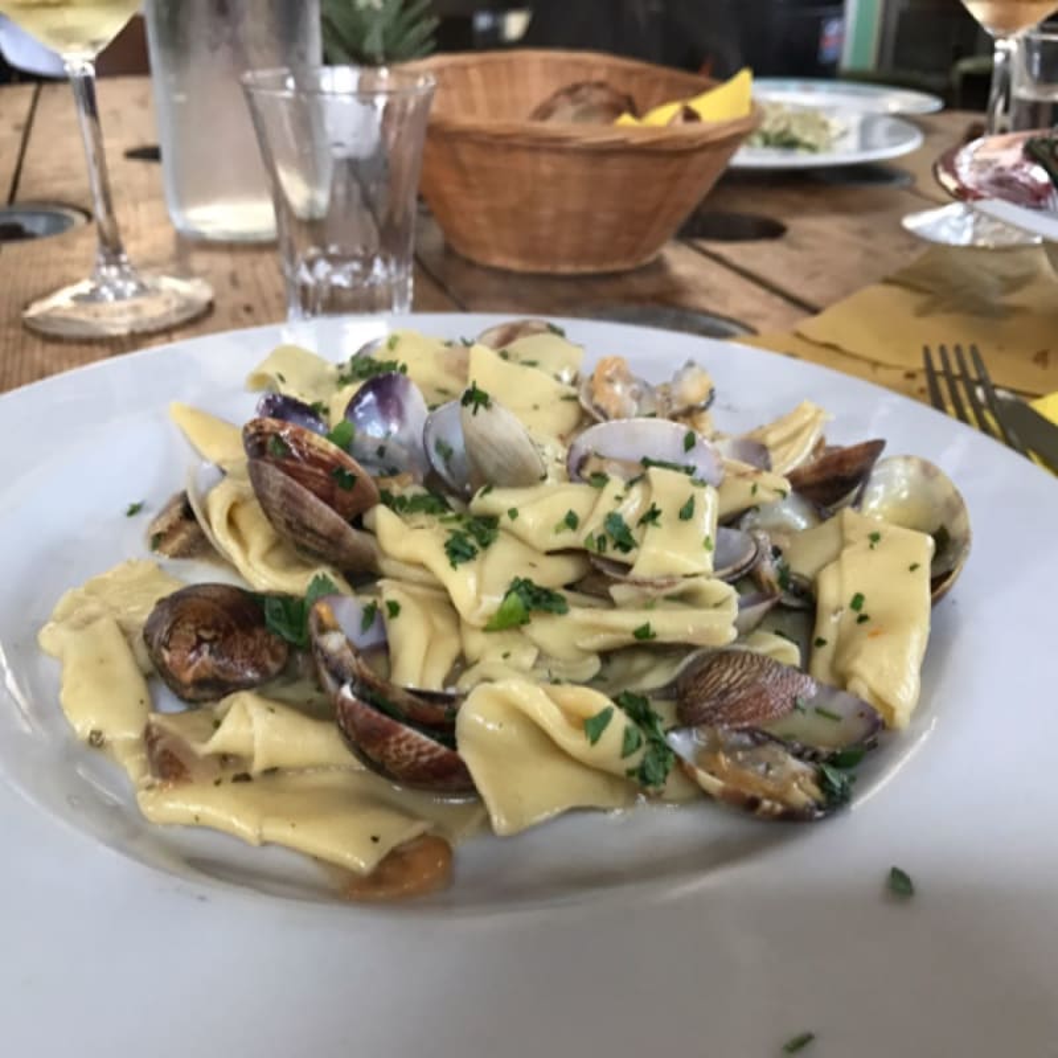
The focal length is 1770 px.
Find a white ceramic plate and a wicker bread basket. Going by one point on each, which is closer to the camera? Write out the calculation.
White ceramic plate: at (844, 146), depth ≈ 133.1 cm
Wicker bread basket: at (564, 164), depth ≈ 98.8 cm
Depths: 98.8 < 133.1
Closer: wicker bread basket
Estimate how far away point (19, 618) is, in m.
0.698
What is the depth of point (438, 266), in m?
1.081
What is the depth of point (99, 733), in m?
0.641
